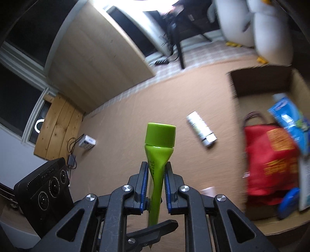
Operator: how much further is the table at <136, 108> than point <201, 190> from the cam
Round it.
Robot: Roughly 21 cm
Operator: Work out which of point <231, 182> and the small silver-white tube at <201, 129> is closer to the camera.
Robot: Point <231, 182>
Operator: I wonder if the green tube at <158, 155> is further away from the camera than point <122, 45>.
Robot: No
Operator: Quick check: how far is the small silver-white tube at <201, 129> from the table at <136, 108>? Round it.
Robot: Roughly 24 cm
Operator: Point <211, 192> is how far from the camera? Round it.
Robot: Roughly 16 cm
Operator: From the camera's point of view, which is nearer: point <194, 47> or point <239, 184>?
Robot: Point <239, 184>
